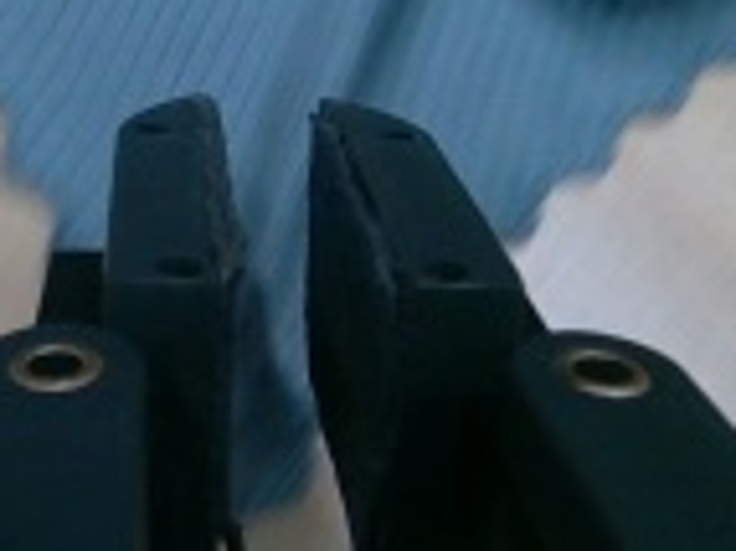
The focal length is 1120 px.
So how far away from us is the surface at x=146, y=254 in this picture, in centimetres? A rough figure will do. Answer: 8 centimetres.
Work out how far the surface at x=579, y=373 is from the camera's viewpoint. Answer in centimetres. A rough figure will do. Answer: 8 centimetres.
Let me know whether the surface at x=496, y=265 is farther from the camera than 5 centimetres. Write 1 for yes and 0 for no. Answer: 1
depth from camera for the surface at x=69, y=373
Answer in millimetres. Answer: 71 millimetres.
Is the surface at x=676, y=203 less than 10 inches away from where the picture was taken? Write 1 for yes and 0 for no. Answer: 1
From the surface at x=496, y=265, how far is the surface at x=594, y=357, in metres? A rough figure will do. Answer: 0.01 metres.
